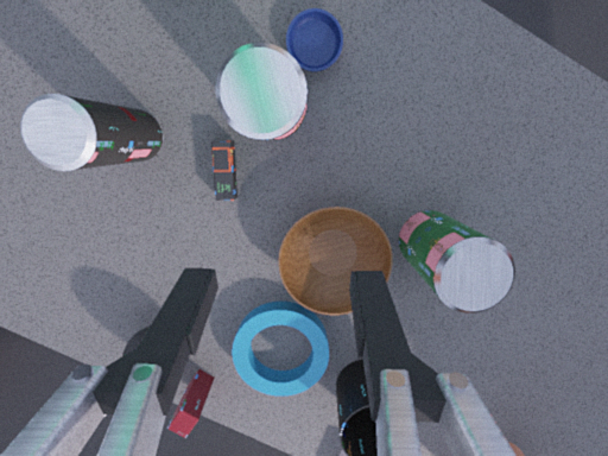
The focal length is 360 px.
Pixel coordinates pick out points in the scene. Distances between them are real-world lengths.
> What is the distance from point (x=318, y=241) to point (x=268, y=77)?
19.8 cm.
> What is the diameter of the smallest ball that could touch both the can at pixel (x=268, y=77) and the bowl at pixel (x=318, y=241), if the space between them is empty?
7.8 cm.
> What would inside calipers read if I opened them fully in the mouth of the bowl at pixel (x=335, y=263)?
11.5 cm.
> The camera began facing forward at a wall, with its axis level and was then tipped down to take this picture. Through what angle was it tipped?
76 deg.
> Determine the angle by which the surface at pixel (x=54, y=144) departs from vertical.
90 deg.
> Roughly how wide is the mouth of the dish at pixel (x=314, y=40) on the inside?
5.0 cm.
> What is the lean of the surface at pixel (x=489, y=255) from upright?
90 deg.
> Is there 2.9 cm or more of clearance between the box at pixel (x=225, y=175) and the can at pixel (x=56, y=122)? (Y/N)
Y.
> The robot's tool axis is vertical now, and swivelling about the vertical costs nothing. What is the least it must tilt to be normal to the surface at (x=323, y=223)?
39 deg.
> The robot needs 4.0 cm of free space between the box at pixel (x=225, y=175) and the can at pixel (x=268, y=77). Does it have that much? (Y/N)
N.
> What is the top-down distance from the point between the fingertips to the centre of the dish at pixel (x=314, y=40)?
14.4 cm.
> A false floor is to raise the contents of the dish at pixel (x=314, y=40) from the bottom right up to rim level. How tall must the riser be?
1.1 cm.
